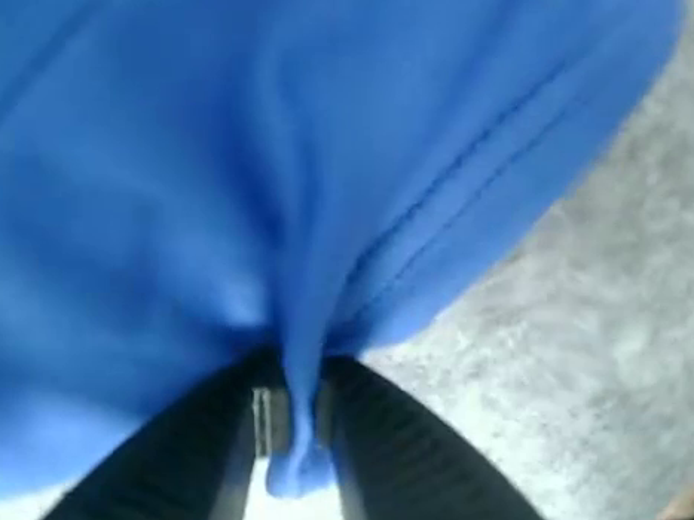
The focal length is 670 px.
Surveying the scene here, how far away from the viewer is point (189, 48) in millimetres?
81

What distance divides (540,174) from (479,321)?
0.03 meters

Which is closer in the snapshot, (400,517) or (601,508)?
(400,517)

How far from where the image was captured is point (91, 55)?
7.7 centimetres

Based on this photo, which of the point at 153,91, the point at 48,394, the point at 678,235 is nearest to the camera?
the point at 153,91

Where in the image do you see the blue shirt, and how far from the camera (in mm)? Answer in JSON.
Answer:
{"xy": [223, 159], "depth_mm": 91}

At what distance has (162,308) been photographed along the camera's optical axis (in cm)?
10.3

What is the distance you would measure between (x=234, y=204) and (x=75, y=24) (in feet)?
0.10

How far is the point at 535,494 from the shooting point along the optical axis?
0.17 meters

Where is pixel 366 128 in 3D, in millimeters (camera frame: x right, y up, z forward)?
(3, 19, 95)

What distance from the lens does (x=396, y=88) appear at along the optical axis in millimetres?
93

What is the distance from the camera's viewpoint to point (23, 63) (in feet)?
0.25

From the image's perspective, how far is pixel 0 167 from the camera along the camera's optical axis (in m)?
0.08

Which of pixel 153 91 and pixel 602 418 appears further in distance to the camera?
pixel 602 418

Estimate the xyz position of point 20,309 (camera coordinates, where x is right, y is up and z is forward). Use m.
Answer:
(-0.046, -0.007, 0.094)

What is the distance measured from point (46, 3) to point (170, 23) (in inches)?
0.53

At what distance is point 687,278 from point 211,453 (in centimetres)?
10.3

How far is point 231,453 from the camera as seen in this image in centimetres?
10.0
